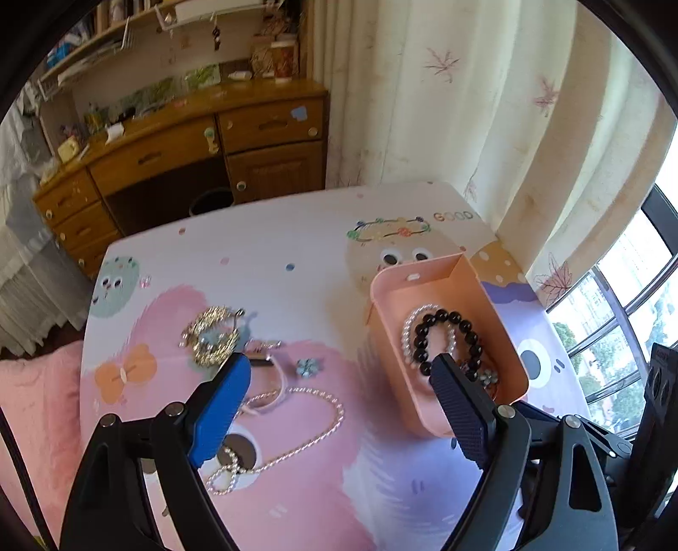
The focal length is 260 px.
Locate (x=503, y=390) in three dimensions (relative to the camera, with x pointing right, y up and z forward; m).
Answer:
(0.181, -0.113, 0.228)

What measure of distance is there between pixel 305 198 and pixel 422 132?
0.772ft

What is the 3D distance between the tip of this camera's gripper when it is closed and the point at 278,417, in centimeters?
13.7

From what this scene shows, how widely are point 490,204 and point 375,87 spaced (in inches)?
12.37

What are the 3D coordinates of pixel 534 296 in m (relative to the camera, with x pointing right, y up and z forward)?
(0.298, -0.013, 0.313)

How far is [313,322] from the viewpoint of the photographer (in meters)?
0.279

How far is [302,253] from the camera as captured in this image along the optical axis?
0.333 metres

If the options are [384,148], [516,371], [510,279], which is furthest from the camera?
[384,148]

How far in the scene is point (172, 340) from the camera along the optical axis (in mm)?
253

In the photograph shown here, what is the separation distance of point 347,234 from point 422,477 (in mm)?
310

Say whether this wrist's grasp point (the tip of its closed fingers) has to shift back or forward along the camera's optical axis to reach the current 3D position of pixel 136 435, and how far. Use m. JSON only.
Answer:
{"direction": "back", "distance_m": 0.075}

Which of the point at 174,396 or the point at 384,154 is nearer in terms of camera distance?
the point at 174,396

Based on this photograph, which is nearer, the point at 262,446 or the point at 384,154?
the point at 262,446

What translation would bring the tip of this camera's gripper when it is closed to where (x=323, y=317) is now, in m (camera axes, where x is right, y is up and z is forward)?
(-0.015, 0.003, 0.153)

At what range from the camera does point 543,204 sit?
0.828 feet

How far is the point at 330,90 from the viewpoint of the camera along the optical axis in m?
0.612

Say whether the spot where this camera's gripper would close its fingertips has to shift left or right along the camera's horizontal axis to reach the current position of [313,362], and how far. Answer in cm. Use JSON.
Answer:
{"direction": "left", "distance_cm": 2.4}

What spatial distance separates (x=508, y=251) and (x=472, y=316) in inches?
6.65

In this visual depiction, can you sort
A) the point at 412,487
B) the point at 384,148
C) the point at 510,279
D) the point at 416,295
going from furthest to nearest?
the point at 384,148 > the point at 510,279 > the point at 416,295 > the point at 412,487

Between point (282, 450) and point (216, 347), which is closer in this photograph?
point (282, 450)

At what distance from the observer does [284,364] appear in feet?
0.822

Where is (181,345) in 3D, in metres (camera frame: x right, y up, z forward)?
(-0.176, -0.065, 0.251)

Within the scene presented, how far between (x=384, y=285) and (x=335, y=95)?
2.051 ft

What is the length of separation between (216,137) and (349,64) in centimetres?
44.6

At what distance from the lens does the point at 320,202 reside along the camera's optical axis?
39.4cm

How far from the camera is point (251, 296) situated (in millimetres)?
293

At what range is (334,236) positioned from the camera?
13.88 inches
